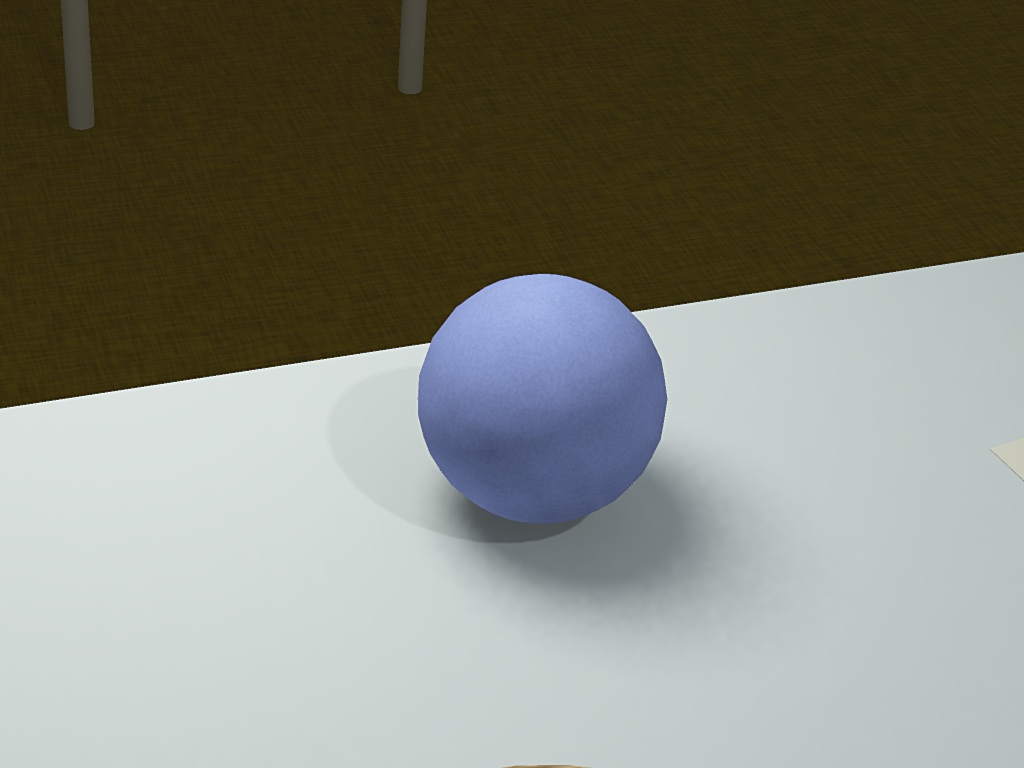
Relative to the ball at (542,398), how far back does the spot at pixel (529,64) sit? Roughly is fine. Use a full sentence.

In this image, the spot at pixel (529,64) is behind the ball at (542,398) by roughly 199 cm.

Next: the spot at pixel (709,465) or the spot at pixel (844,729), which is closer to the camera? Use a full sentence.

Between the spot at pixel (709,465) and the spot at pixel (844,729), the one more in the foreground is the spot at pixel (844,729).

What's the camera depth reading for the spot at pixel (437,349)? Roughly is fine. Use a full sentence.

The distance from the camera to the spot at pixel (437,349) is 45 cm.

